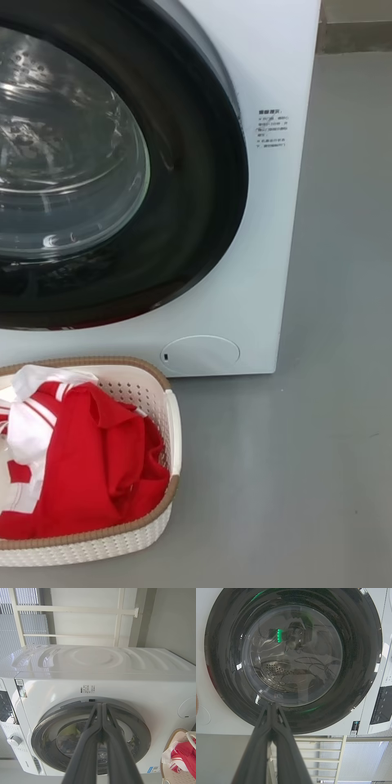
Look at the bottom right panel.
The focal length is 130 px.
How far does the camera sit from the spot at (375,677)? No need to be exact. 14 inches
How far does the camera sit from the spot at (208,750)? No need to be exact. 25 inches
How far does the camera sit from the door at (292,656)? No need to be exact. 15 inches
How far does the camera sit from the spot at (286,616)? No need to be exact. 14 inches
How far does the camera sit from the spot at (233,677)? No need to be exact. 14 inches
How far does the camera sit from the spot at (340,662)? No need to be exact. 15 inches
